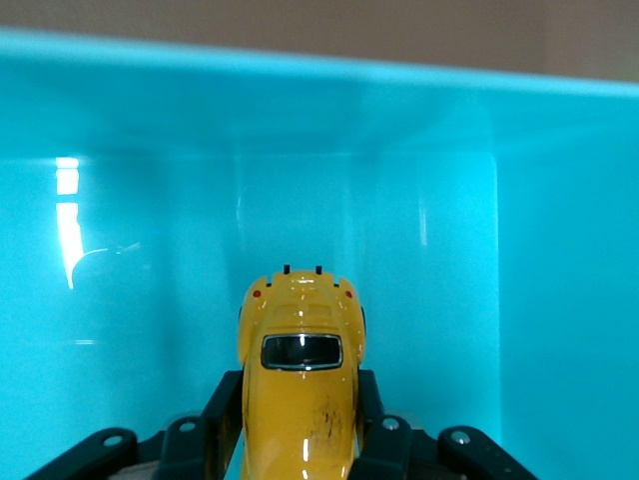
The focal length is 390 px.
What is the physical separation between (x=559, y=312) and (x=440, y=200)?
9.8cm

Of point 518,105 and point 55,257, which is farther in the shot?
point 55,257

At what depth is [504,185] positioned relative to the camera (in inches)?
9.88

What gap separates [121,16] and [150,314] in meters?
0.139

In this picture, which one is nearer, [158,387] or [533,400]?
[158,387]

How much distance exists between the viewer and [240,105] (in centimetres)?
12.2

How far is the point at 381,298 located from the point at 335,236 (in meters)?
0.048

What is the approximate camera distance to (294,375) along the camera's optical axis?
0.130 m

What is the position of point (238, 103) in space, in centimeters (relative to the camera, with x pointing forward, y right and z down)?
(12.0, -2.6, -4.4)

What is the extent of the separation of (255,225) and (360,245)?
2.48 inches

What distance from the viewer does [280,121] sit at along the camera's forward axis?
14.5 cm

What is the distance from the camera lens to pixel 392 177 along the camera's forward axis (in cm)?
23.0

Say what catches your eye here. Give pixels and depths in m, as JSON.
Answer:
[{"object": "yellow beetle car", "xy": [301, 380], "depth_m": 0.129}, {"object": "turquoise bin wall", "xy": [300, 150], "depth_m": 0.203}]

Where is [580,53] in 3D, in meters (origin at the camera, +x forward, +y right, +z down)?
(0.283, 0.190, -0.141)

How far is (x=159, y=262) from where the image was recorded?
19.1cm

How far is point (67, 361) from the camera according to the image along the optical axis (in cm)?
18.0

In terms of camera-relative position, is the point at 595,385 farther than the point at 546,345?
No

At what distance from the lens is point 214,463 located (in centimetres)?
11.8
